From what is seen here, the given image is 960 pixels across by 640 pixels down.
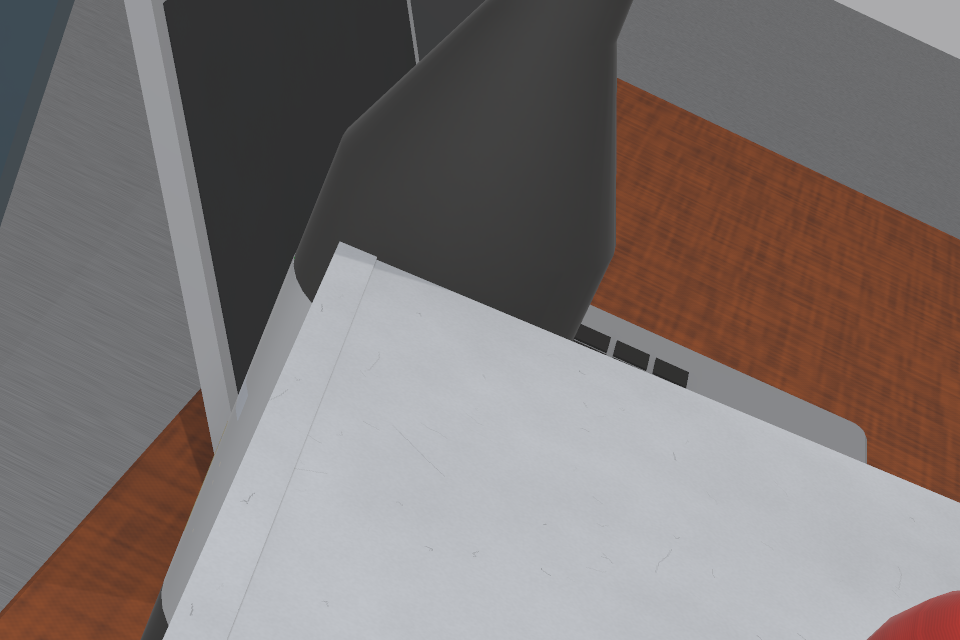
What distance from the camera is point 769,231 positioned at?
1.16 m

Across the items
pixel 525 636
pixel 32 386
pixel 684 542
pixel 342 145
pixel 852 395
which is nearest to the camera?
pixel 525 636

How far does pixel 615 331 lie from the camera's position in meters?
0.93

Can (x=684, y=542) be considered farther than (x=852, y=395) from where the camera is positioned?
No

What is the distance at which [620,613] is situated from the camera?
40.2cm

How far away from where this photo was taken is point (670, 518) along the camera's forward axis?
443mm

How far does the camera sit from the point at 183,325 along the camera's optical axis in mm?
2355

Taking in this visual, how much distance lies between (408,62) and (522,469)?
480 mm

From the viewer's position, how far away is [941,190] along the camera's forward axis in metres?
3.96

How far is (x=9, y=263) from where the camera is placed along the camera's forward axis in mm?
2322

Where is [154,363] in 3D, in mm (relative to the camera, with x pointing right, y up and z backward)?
(-354, -47, -2257)

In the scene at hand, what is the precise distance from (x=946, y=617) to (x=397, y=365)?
0.519 ft

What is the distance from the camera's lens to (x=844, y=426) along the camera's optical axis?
0.94 metres

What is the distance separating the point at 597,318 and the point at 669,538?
50.2 centimetres

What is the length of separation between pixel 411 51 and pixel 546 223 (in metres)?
0.41

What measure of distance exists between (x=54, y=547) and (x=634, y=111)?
0.88 m

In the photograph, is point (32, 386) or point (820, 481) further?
point (32, 386)

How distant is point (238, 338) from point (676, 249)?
18.67 inches

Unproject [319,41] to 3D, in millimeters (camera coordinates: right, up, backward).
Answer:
(-58, 101, -755)

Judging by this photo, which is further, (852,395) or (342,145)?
(852,395)

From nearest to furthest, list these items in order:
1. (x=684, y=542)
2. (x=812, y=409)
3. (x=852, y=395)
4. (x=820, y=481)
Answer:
(x=684, y=542), (x=820, y=481), (x=812, y=409), (x=852, y=395)

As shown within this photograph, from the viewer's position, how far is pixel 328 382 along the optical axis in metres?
0.44

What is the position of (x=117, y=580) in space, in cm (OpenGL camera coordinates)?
(-11.4, -8.2, -65.0)
